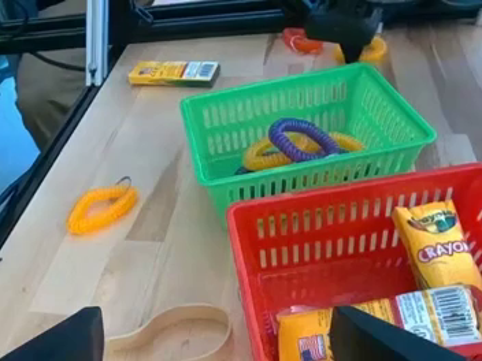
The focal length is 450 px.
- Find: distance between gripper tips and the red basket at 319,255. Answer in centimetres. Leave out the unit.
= 19.1
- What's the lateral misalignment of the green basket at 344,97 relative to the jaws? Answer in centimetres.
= 11.9 to the right
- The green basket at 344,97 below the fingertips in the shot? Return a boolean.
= false
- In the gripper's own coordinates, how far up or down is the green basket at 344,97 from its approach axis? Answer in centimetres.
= 4.2 up
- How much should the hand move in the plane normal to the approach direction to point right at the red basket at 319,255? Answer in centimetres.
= 7.6 to the right / 4.9 down
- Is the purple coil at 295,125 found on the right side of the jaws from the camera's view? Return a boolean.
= true
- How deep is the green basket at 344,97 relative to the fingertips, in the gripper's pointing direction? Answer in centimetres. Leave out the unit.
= 28.4
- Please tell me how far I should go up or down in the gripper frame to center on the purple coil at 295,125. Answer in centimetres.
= 2.4 up
